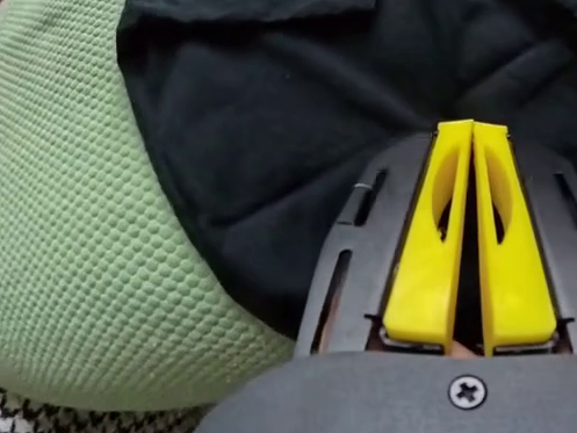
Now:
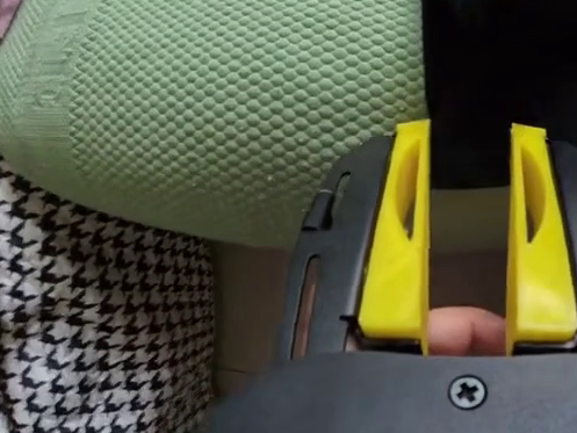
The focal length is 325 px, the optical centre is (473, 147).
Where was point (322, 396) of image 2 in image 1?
on the gripper
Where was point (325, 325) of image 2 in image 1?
on the gripper
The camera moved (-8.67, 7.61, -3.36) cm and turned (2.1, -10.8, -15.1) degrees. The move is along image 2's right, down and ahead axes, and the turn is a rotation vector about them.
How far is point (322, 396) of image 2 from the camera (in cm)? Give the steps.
Match in image 1: it moves with the camera, so can't triangulate
Estimated depth ≈ 4.4 cm
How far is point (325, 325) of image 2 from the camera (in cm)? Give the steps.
Match in image 1: it moves with the camera, so can't triangulate
Estimated depth ≈ 6.1 cm
